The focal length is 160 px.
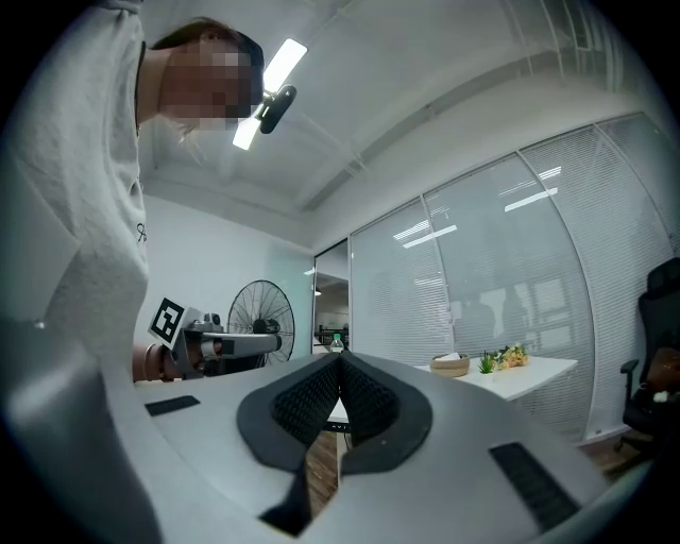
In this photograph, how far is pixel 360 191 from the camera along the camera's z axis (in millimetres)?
2215

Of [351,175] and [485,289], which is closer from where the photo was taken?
[485,289]

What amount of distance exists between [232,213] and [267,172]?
87.5 cm

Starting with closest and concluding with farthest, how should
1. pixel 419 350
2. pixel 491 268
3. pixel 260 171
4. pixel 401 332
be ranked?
pixel 491 268 < pixel 419 350 < pixel 401 332 < pixel 260 171

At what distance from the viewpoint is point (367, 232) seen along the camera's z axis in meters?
2.002

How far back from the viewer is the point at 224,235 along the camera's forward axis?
6.086 feet

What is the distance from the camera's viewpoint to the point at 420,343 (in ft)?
4.070

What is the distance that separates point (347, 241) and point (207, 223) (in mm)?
1949

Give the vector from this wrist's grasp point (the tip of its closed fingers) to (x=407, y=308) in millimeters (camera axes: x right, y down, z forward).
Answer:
(605, 266, 1302)

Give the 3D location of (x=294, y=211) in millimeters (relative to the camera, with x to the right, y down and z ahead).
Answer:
(-895, -1164, 2823)

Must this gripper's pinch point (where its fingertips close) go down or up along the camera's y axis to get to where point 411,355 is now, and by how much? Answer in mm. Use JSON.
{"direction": "down", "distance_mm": 667}

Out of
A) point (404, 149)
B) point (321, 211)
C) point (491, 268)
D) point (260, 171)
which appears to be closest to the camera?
point (491, 268)

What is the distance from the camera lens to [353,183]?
7.883 ft

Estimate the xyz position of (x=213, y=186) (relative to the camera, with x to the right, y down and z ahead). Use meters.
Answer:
(-1.960, -1.328, 1.855)

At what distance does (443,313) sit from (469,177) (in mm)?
1278

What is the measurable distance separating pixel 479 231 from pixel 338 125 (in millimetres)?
2070

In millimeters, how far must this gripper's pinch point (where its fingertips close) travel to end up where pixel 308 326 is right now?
2497

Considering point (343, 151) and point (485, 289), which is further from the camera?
point (343, 151)

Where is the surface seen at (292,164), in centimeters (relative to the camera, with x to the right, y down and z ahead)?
(-77.7, -171.2, 215.1)

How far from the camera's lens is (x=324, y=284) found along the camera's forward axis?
272.9 centimetres

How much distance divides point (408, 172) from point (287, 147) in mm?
1702

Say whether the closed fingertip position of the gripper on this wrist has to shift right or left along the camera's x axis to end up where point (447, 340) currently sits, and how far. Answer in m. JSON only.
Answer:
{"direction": "right", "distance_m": 0.832}

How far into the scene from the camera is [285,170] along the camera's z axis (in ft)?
7.349

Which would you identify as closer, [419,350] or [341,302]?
[419,350]

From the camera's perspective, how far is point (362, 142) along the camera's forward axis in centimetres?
178.6

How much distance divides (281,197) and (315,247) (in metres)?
1.144

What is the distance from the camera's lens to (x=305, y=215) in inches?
117.36
